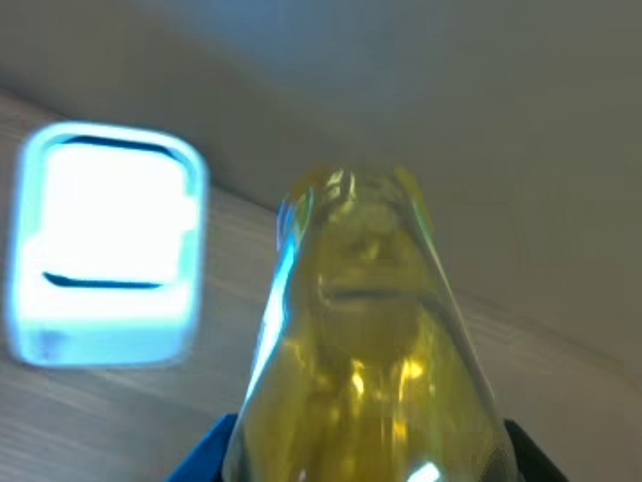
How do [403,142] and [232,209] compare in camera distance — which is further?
[232,209]

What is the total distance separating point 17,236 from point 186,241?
128 mm

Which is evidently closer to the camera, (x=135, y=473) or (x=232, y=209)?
(x=135, y=473)

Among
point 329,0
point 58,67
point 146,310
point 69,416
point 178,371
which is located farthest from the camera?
point 58,67

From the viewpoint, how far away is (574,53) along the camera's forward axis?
27.6 cm

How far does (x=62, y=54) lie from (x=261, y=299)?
0.212 metres

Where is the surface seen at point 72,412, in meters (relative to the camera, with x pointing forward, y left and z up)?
(0.349, 0.139, -0.098)

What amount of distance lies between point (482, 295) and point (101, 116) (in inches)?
12.44

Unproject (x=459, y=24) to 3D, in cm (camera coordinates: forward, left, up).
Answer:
(28.8, -7.1, 11.0)

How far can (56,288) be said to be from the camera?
31.5 centimetres

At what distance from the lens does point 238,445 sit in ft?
0.281

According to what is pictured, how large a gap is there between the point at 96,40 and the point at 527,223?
0.303 metres

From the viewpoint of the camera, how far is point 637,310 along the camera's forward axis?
0.405m

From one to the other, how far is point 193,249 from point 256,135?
0.102 metres

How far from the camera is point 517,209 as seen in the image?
37.0cm

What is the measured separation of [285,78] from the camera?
355mm

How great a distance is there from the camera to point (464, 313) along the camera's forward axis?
467mm

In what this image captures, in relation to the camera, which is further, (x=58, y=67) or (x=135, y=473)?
(x=58, y=67)

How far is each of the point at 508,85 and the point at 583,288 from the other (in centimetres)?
18.3

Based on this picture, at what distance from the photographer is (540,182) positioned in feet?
1.136

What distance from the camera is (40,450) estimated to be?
0.335 m

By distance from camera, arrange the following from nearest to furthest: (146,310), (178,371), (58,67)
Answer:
(146,310)
(178,371)
(58,67)

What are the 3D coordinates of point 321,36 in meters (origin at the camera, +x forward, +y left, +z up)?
(0.323, -0.001, 0.113)
